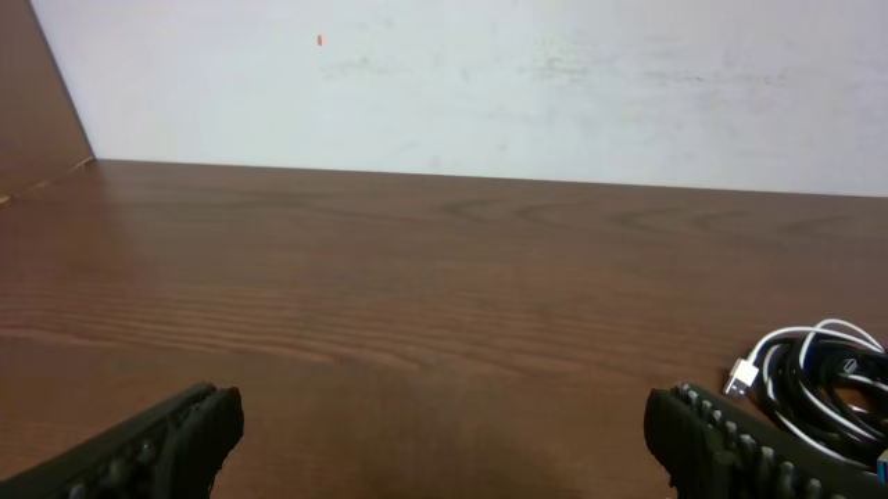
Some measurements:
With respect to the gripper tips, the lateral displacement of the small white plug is 200 millimeters to the right.
